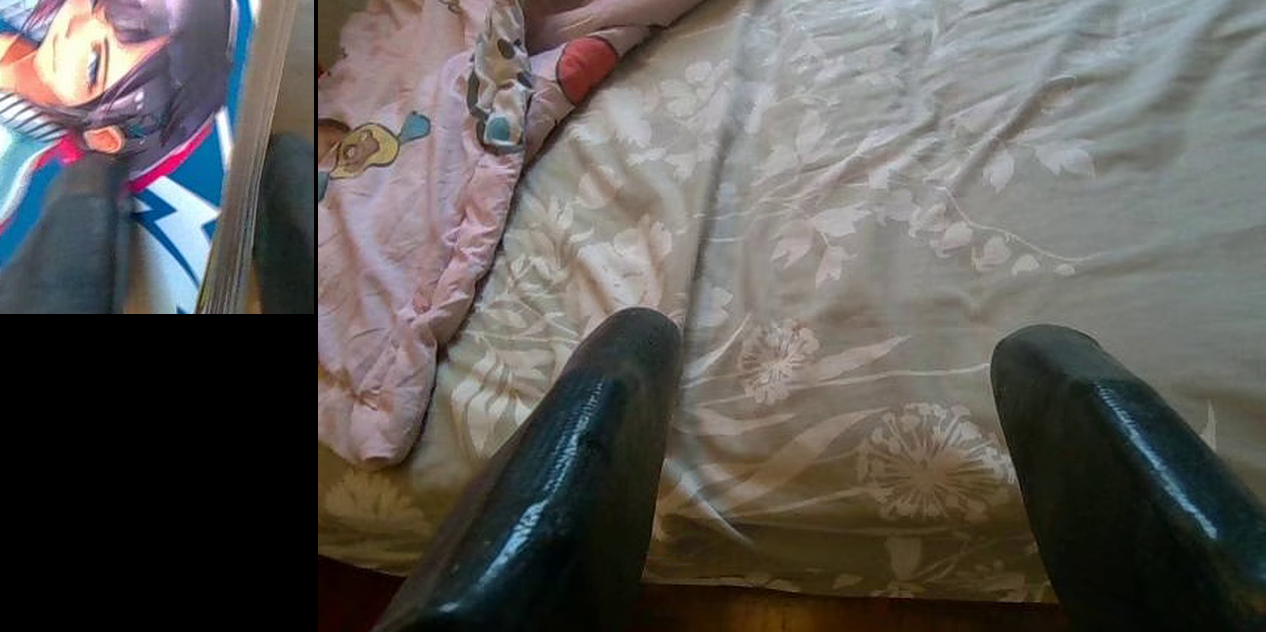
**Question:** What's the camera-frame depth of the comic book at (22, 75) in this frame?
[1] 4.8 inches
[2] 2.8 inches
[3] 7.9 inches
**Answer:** [1]

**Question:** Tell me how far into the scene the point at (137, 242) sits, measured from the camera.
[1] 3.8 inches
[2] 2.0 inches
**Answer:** [1]

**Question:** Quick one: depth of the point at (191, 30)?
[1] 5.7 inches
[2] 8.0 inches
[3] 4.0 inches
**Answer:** [3]

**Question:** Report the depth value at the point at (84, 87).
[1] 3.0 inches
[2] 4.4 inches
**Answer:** [2]

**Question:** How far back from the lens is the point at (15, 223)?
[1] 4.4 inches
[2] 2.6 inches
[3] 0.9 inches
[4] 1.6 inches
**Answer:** [1]

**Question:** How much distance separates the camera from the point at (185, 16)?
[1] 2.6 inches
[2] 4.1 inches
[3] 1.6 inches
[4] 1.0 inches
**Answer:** [2]

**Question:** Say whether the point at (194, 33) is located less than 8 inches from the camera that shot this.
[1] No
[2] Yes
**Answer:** [2]

